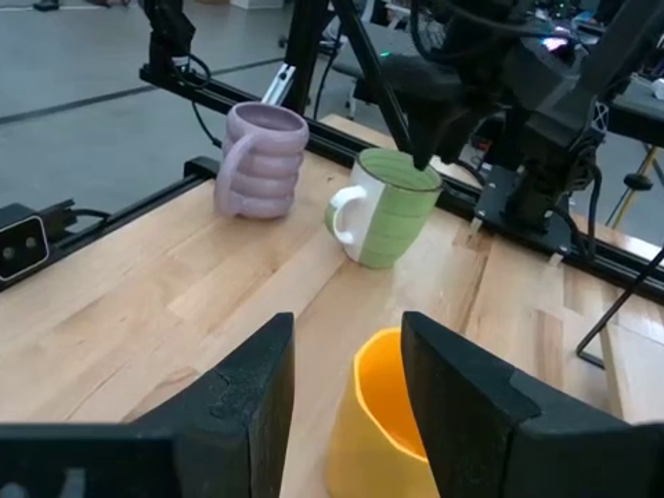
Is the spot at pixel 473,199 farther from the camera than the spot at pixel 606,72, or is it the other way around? spot at pixel 473,199
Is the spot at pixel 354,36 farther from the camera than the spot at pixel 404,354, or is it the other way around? spot at pixel 354,36
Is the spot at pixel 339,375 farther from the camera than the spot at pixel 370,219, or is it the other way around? spot at pixel 370,219
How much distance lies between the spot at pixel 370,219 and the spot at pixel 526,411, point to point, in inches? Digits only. 14.8
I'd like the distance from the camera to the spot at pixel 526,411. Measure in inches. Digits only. 2.4
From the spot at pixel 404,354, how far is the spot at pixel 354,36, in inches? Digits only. 22.3
